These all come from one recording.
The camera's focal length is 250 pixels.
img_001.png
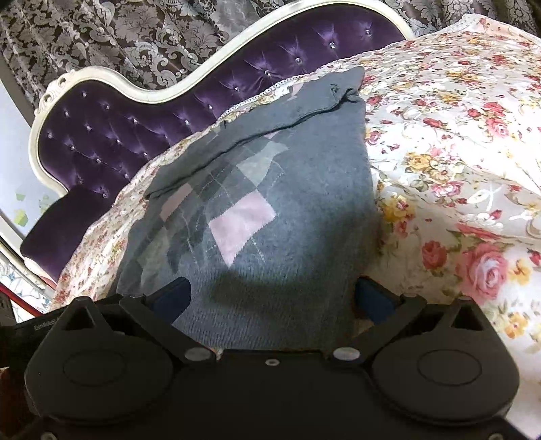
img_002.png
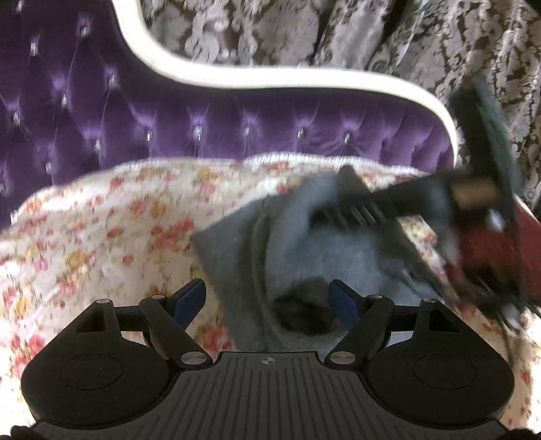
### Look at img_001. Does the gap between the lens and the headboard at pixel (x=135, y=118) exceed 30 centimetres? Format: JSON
{"value": true}

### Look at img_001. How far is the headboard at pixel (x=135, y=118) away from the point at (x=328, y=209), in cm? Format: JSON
{"value_cm": 74.9}

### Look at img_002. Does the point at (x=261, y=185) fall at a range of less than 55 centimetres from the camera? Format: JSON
{"value": true}

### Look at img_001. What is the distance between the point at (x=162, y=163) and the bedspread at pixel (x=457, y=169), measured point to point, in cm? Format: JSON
{"value_cm": 62.2}

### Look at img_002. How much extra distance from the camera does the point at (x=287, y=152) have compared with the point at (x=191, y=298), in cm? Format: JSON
{"value_cm": 32.4}

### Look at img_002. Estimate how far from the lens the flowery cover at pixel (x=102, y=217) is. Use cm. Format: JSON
{"value_cm": 26.8}

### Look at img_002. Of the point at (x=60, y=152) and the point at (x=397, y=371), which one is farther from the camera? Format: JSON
{"value": "point at (x=60, y=152)"}

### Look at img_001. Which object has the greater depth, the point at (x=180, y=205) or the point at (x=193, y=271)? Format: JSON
{"value": "point at (x=180, y=205)"}

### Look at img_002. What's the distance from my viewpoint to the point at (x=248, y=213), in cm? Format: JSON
{"value_cm": 28.9}

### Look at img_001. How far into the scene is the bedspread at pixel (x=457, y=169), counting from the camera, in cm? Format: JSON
{"value_cm": 15.3}

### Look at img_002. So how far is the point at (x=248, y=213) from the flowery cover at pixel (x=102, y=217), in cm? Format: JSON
{"value_cm": 18.8}

